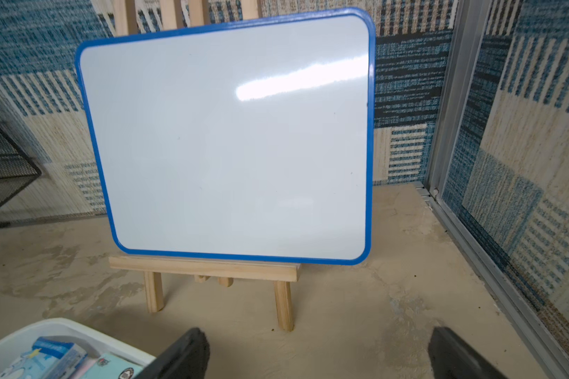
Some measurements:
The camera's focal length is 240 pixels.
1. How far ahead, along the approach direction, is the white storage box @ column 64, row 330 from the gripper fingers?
about 3.8 in
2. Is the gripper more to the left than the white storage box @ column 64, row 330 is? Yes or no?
no
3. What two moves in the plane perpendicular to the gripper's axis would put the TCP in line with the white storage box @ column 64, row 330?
10.3 in to the left / 4.9 in down
